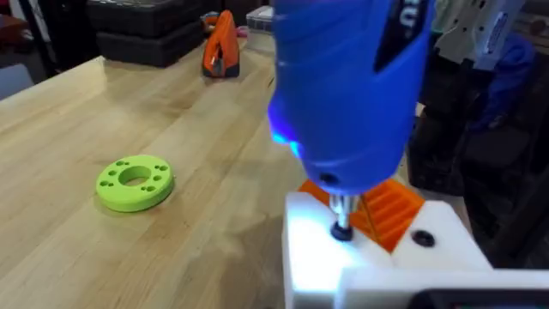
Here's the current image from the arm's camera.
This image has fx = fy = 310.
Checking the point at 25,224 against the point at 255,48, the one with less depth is the point at 25,224.
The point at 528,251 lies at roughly 248mm from the camera.
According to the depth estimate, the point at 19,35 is 2685mm from the camera.
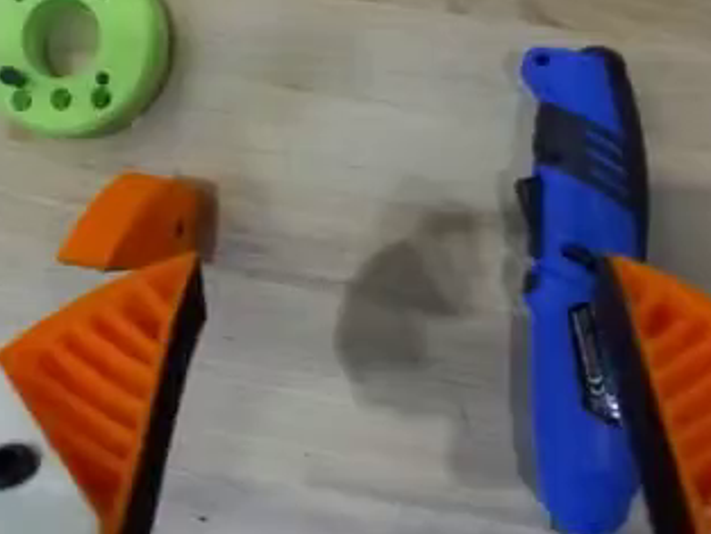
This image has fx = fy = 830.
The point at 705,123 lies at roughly 361mm from the camera.
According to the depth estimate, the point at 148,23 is 376mm from the camera.
